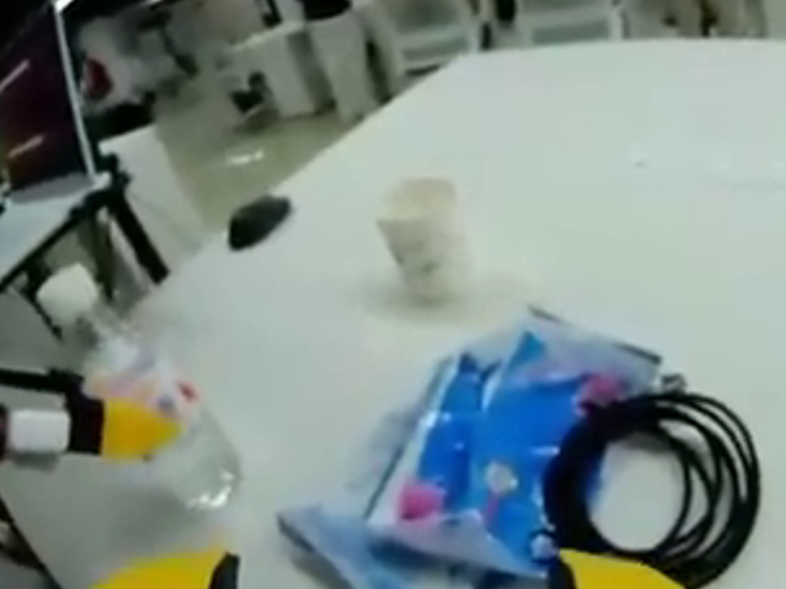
Operator: Which way could the paper cup slide in the image and risk hitting the bottle at x=120, y=364, left or right?
Robot: Left.
Operator: If the arm adds an item to the right end of the row formed by the bottle at x=120, y=364 and the paper cup, which one does it go next to, the paper cup or the bottle at x=120, y=364?
Robot: The paper cup.
Operator: Counting pixel rows from the top of the image, which of the bottle at x=120, y=364 or the paper cup has the higher row index?
Robot: The bottle.
